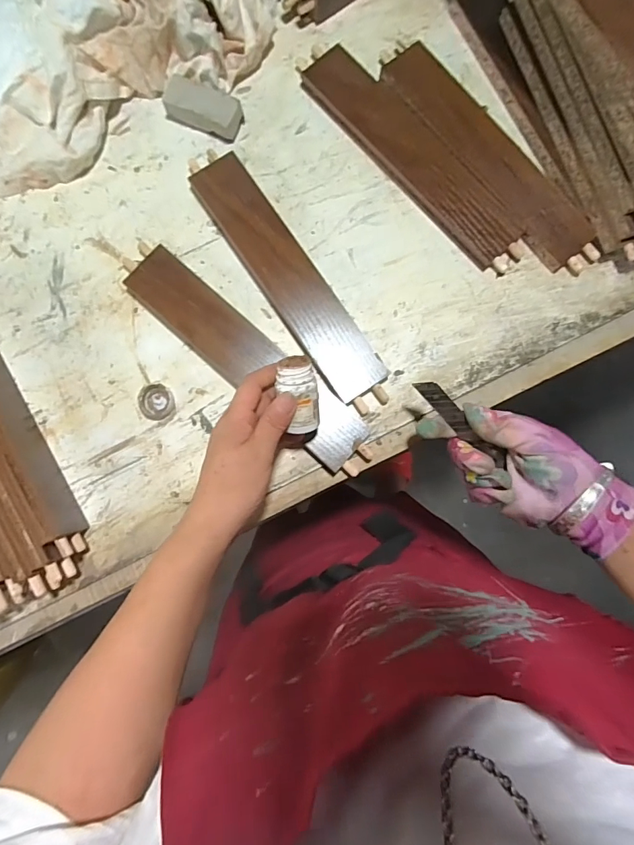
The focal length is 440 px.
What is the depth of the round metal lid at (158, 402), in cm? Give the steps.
Endpoints: (156, 383), (156, 421)
Real span ≈ 3.5 cm
Span in the image = 421 − 383 = 38 px
Depth = focal length × real span / span in the image = 440 × 3.5 / 38 = 40.5 cm
